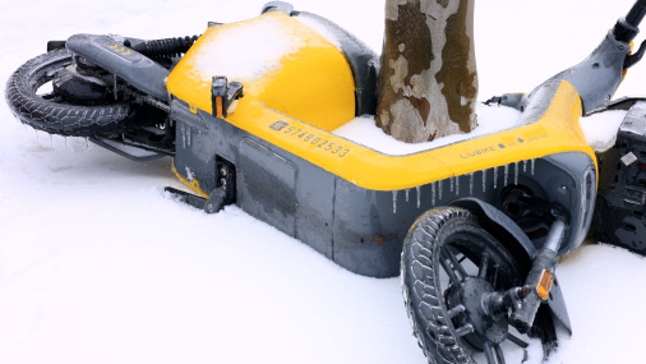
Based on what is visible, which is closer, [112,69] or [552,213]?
[552,213]

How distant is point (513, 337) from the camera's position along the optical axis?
2889 millimetres

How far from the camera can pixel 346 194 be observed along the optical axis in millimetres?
3193

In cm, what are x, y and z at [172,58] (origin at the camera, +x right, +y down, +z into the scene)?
(-96, -79, 471)

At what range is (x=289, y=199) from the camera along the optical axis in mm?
3513

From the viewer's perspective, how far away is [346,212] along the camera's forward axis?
3230mm

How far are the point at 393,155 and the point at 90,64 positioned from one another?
2.14 meters

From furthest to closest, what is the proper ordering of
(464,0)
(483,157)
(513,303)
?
(464,0) > (483,157) > (513,303)

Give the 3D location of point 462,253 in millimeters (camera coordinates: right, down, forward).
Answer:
(591, 302, 3065)

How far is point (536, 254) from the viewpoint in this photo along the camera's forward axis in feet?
9.46

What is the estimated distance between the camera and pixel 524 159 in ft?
10.6

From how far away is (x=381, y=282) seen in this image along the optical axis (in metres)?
3.29

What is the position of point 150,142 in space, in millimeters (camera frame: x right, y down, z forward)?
(-999, -230, 4279)

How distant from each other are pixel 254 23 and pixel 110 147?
110 cm

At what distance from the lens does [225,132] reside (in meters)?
3.71

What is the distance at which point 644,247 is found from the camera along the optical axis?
11.4 ft

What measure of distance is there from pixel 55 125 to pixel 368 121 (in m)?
1.74

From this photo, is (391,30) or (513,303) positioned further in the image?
(391,30)

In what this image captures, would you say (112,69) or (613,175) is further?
(112,69)

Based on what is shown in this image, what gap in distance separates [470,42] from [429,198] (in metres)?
1.18

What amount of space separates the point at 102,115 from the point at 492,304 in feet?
8.03

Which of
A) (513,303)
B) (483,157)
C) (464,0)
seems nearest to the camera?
(513,303)

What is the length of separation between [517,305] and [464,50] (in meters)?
1.76
